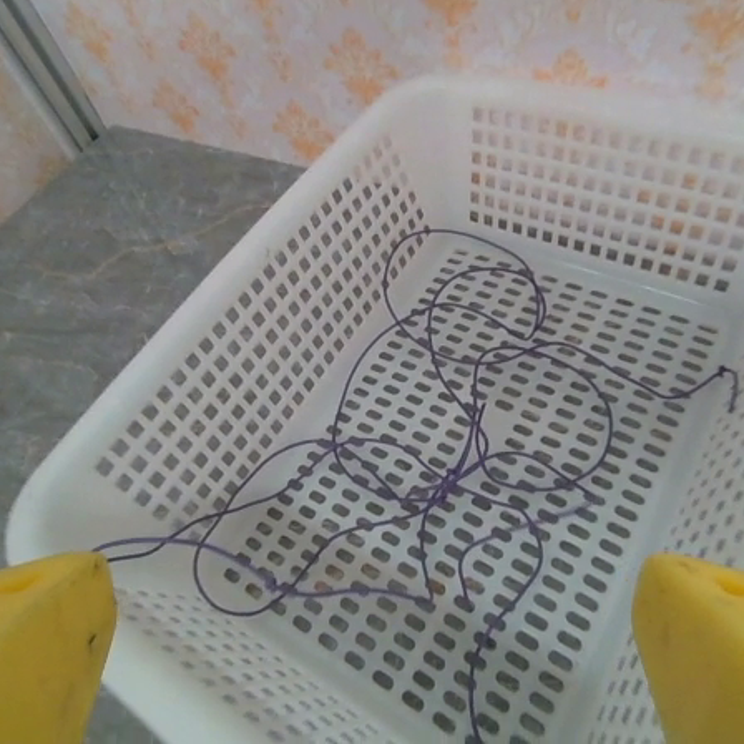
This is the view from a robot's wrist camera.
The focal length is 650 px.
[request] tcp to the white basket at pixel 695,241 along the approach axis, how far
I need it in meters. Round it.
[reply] About 0.27 m along the axis.
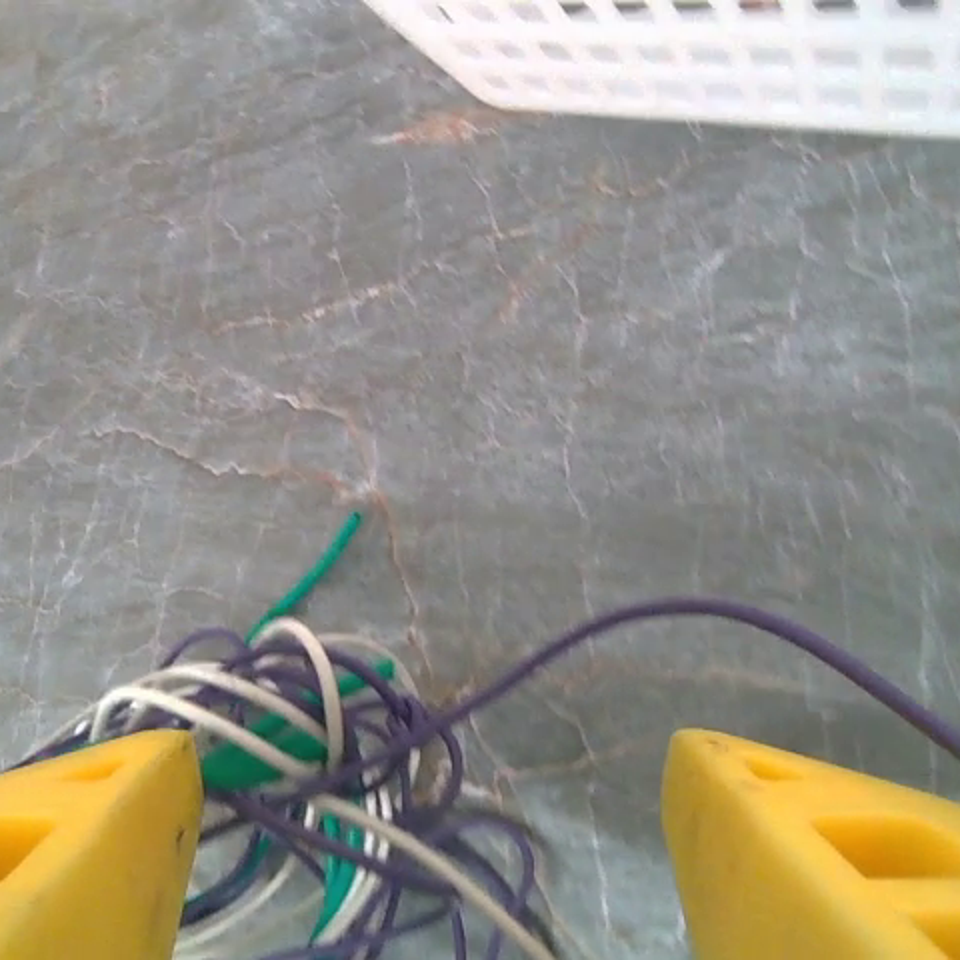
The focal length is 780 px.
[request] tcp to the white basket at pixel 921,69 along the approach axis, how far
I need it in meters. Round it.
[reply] About 0.07 m along the axis.
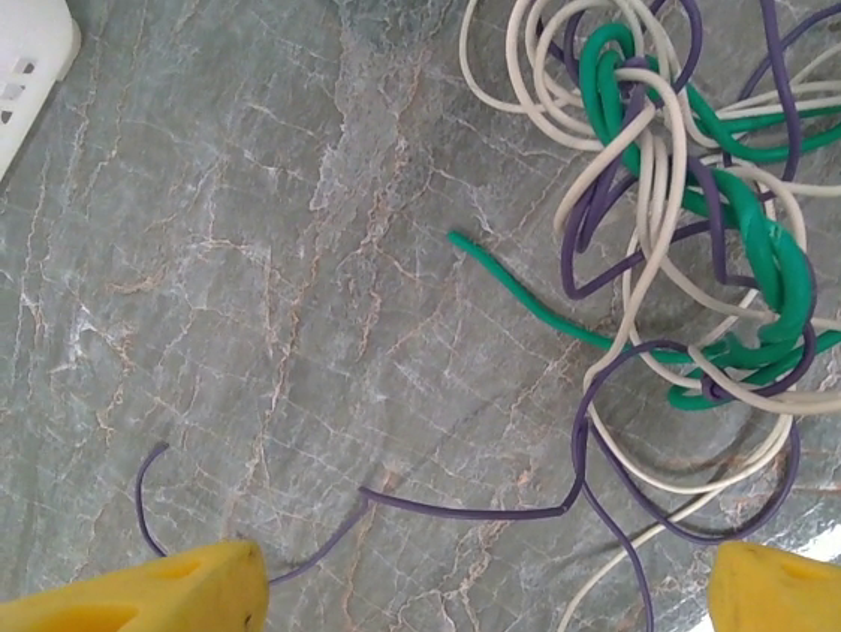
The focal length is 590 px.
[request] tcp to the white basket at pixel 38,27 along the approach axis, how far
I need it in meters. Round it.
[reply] About 0.14 m along the axis.
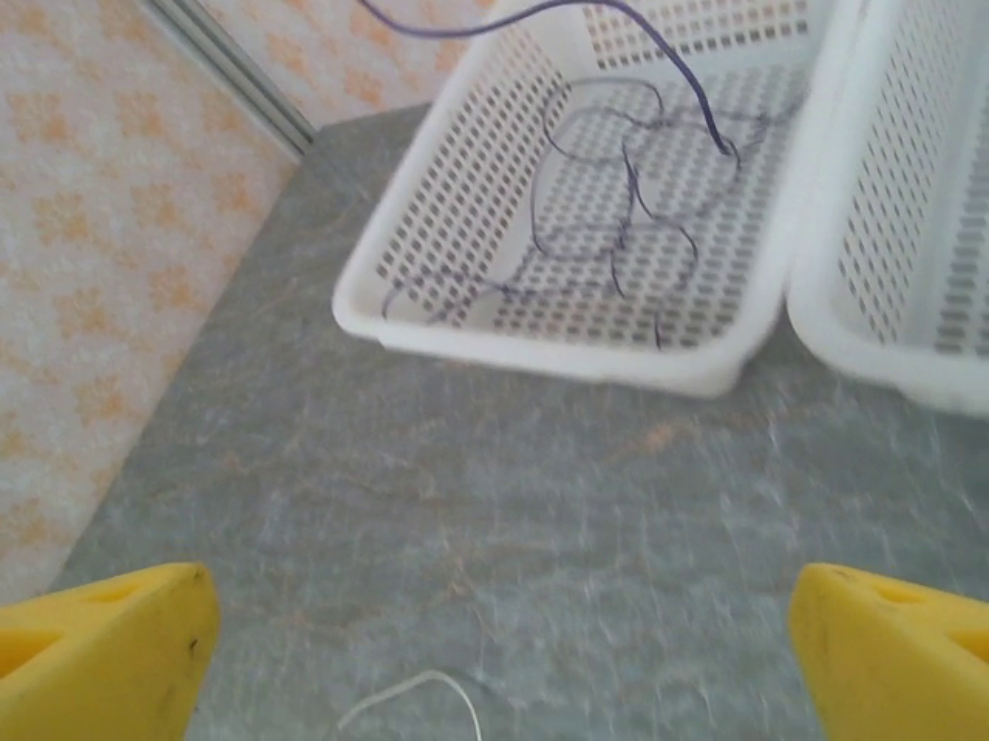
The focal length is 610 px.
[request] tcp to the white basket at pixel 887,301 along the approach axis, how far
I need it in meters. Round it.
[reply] About 0.20 m along the axis.
